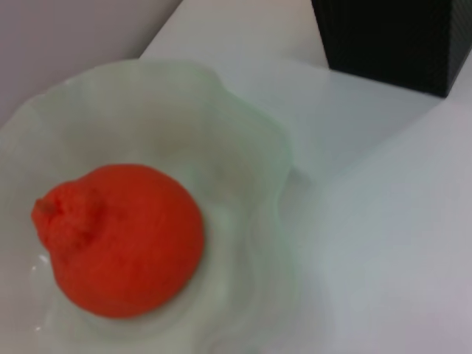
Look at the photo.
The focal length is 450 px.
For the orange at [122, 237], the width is 8 cm.
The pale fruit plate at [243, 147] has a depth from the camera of 24 cm.
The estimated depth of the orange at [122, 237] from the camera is 21 cm.
